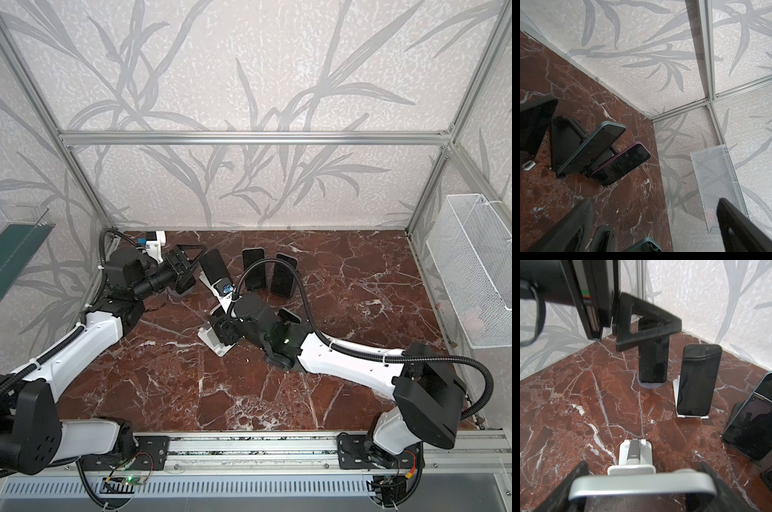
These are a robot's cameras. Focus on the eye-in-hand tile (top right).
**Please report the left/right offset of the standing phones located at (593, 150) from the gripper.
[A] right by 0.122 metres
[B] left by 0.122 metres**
[B]

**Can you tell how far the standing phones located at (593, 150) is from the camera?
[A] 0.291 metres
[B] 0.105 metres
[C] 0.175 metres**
[A]

